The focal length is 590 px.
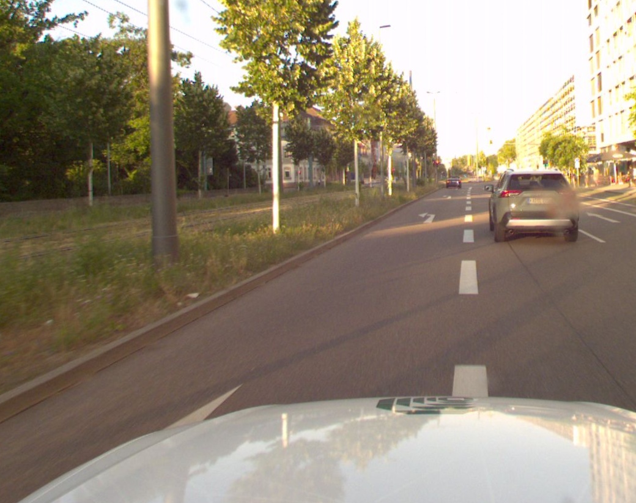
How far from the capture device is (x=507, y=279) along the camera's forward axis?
8.30m

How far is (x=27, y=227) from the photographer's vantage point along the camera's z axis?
20.5 m

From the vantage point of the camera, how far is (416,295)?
752 cm

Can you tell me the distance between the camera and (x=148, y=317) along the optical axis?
644cm

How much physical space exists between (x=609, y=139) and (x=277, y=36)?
2373 inches

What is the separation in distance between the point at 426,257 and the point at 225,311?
4.89 metres

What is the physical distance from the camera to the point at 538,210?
11.5m

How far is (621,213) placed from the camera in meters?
20.2

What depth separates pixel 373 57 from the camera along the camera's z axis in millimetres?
22296

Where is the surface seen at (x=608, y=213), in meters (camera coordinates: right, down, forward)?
(10.60, -1.27, 20.22)

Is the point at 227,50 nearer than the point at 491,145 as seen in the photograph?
Yes

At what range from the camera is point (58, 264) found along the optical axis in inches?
321

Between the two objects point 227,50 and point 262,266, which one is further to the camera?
point 227,50

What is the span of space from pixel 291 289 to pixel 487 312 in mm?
2875

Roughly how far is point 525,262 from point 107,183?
139 feet

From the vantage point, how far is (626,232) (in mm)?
13891

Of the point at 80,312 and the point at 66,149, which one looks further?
the point at 66,149

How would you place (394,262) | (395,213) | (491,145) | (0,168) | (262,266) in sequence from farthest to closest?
(491,145), (0,168), (395,213), (394,262), (262,266)

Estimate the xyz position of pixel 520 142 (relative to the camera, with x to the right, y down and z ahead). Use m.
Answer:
(26.57, -13.90, 73.58)

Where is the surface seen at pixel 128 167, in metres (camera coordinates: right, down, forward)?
(-16.31, -7.56, 55.53)

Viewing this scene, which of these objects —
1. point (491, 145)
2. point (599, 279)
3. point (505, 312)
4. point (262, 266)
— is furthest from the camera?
point (491, 145)

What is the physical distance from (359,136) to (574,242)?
40.2 feet

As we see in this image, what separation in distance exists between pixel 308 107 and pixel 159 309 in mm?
7642
